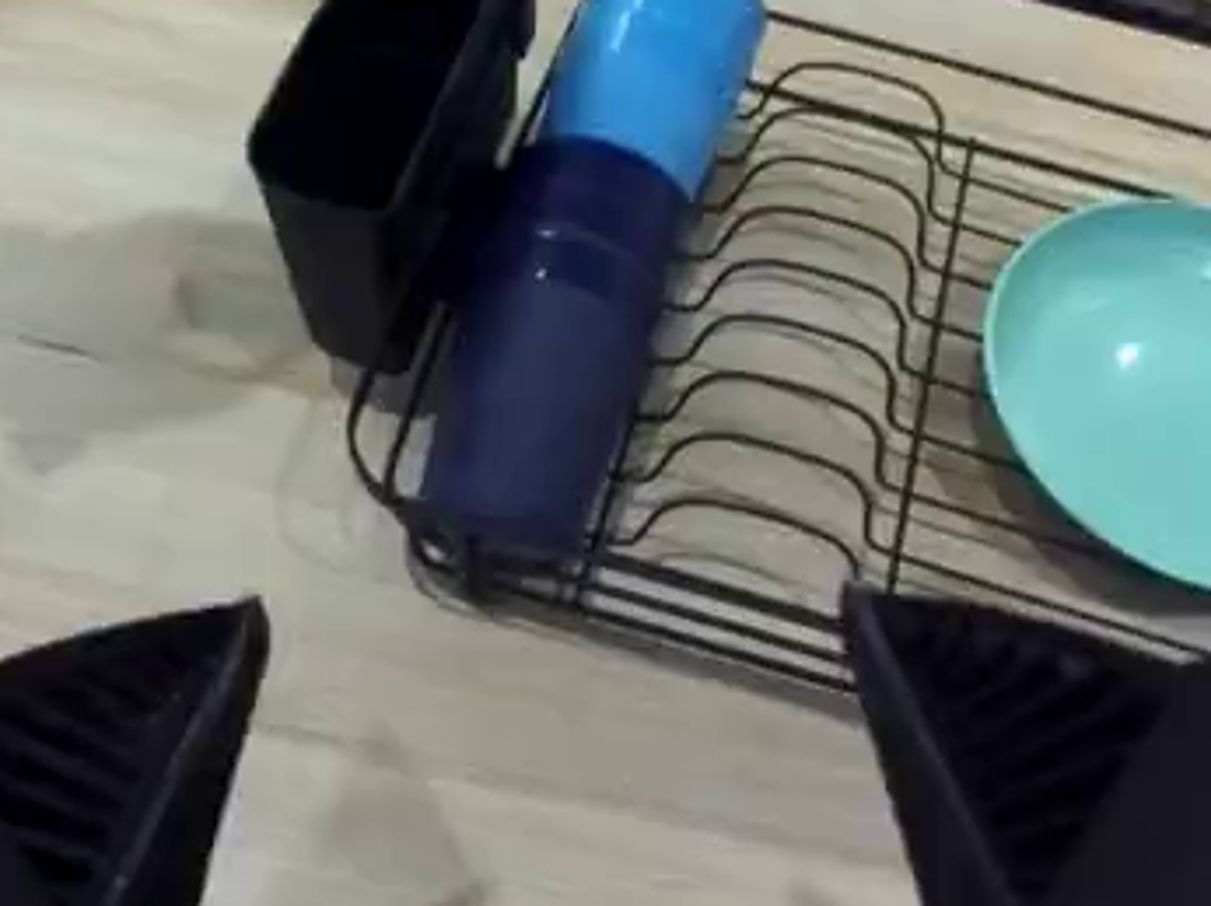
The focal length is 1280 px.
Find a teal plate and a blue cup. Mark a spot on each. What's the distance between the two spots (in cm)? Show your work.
Teal plate: at (1209, 390), depth ~ 51.4 cm
Blue cup: at (666, 36), depth ~ 48.2 cm
Difference across the image ~ 25.7 cm
Depth difference = 51.4 - 48.2 = 3.2 cm
Straight-line distance = sqrt(difference across the image**2 + depth difference**2) = sqrt(25.7**2 + 3.2**2) = 25.9 cm
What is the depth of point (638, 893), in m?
0.43
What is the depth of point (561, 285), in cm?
42.8
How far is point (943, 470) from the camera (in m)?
0.51
